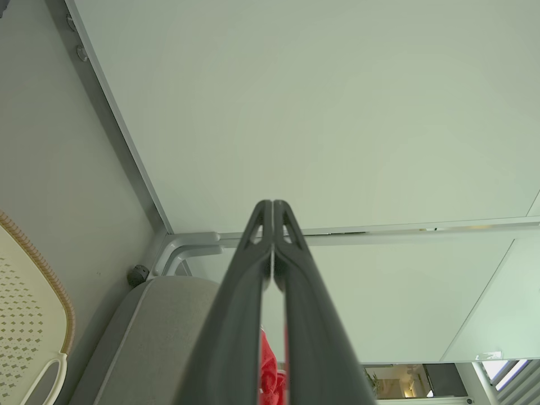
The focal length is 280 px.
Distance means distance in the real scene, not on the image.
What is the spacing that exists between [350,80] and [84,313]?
0.814 metres

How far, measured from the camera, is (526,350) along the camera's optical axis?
54.51 inches

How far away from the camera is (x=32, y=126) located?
0.516 m

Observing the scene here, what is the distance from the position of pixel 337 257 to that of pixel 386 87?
0.591 meters

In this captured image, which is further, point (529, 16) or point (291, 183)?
point (291, 183)

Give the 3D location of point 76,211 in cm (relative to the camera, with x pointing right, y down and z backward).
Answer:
(-44.9, 2.0, -62.1)

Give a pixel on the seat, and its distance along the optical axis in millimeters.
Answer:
[157, 331], 605 millimeters

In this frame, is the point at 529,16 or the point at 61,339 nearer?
the point at 61,339

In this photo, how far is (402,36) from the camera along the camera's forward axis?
0.546 metres

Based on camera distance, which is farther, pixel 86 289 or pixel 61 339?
pixel 86 289

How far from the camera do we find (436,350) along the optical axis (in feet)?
4.568

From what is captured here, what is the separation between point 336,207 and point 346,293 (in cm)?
45.1

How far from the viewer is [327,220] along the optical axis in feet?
2.896

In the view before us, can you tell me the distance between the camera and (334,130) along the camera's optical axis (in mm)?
689

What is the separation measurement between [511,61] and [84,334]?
111.7 centimetres

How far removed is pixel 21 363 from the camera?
1.255 ft

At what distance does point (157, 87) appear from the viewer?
2.077ft

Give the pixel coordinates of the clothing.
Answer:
(269,365)

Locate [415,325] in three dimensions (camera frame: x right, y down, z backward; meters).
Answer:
(0.651, 0.548, -1.239)

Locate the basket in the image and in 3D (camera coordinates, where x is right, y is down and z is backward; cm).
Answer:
[4,224], at (-33.0, 2.8, -32.3)
